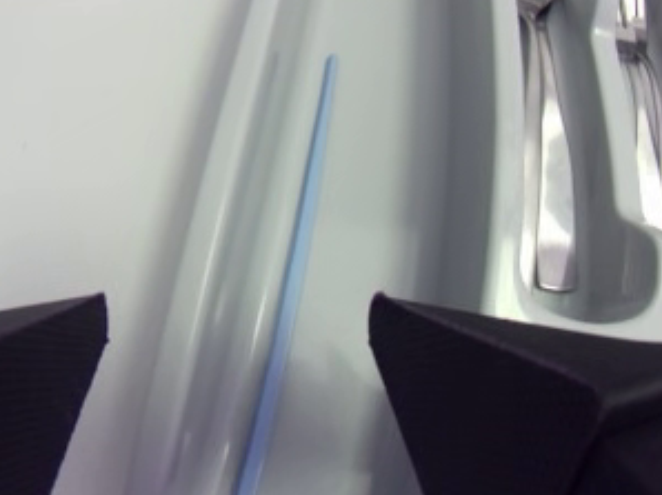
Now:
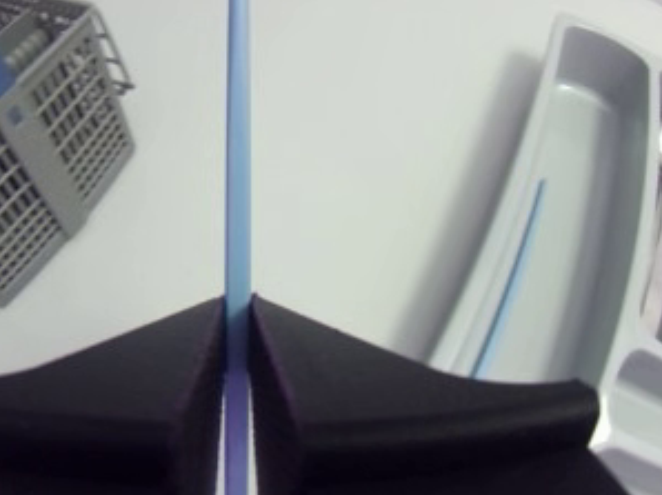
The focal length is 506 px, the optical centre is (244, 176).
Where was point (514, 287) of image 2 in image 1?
[305, 253]
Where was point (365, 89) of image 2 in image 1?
[56, 8]
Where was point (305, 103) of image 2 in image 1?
out of view
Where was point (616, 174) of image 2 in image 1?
[454, 17]
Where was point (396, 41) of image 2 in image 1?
out of view
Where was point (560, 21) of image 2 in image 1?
out of view
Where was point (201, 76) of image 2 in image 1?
out of view
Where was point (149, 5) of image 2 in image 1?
out of view
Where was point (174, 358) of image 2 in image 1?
on the gripper
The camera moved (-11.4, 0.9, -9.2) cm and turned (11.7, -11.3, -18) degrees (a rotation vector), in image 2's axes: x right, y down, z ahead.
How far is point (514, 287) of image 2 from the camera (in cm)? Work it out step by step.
In image 1: (305, 253)
Lens distortion: too large to triangulate
Depth by eye ~ 25.4 cm
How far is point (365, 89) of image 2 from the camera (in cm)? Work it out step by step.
In image 1: (56, 8)
Lens distortion: too large to triangulate
Depth by eye ~ 36.2 cm
